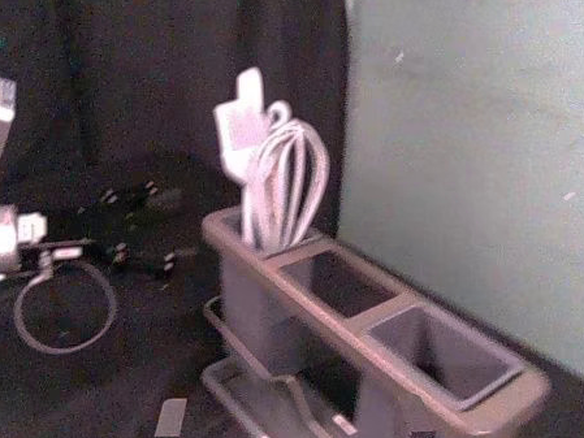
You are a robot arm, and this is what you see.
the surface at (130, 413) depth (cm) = 40.6
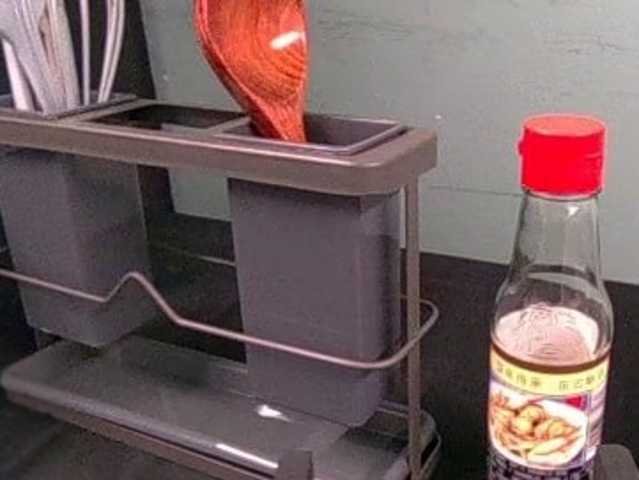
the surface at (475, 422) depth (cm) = 35.9
